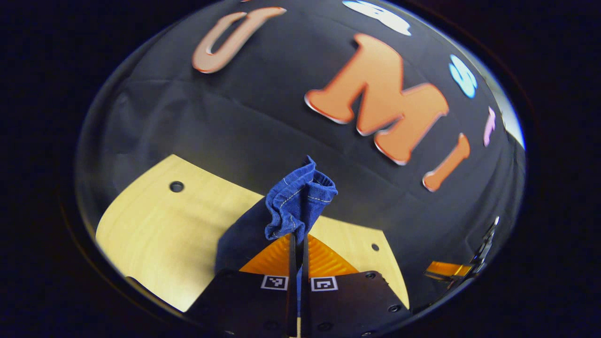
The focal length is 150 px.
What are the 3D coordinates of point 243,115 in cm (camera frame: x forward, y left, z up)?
(41.3, 18.4, 19.9)

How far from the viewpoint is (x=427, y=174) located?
1.754ft

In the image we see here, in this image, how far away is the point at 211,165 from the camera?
53.3 cm

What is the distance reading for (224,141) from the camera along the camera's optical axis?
0.471 metres

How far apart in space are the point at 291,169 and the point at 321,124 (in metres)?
0.202

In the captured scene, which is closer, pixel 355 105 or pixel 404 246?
pixel 355 105

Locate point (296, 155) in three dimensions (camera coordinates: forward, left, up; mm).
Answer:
(493, 22, 61)

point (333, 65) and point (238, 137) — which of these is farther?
point (238, 137)

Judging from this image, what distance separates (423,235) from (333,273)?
4.247ft

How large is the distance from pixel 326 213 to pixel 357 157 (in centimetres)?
34.4

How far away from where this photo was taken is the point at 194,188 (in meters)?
0.449

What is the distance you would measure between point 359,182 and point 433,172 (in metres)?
0.407

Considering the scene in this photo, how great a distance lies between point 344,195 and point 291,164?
26.9cm

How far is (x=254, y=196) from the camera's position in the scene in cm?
58.6

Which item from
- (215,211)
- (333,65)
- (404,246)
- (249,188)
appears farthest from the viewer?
(404,246)

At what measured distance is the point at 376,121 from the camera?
0.405 metres

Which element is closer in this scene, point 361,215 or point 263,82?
point 263,82

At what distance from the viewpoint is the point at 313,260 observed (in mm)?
86

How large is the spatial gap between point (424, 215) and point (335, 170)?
31.72 inches

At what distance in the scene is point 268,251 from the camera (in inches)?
3.79

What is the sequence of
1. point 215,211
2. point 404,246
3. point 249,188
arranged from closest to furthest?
1. point 215,211
2. point 249,188
3. point 404,246

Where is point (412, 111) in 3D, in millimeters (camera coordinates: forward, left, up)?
(366, -358, 229)

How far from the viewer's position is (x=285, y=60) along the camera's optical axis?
1.005ft
